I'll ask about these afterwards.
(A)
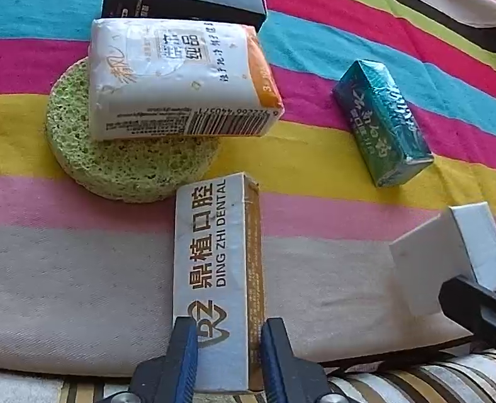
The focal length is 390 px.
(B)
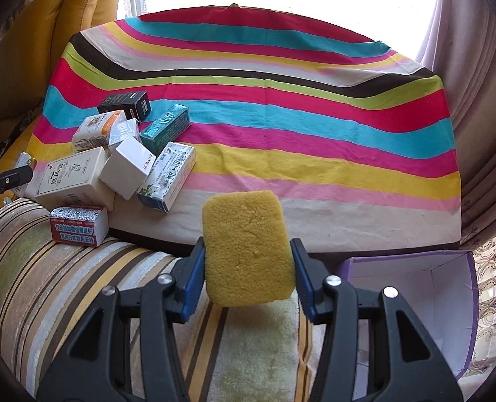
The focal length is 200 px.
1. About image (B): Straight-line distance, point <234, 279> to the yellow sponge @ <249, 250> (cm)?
1.8 cm
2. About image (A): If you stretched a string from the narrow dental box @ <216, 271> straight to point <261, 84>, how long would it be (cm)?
7.4 cm
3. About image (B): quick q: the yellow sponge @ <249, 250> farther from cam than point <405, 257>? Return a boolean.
false
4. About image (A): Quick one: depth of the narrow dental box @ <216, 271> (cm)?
12.9 cm
